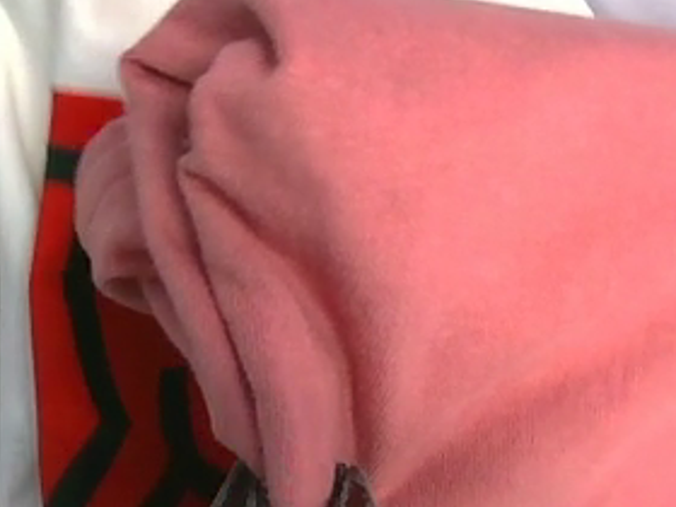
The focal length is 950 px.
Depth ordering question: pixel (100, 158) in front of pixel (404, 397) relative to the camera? No
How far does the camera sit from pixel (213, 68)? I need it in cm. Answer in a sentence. The depth is 13.9 cm.
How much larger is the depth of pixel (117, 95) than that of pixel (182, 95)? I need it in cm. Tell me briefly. 3.9 cm farther.
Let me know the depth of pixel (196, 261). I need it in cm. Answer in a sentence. I'd say 13.5 cm.
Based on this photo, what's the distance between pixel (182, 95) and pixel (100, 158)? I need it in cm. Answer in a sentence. I get 2.1 cm.
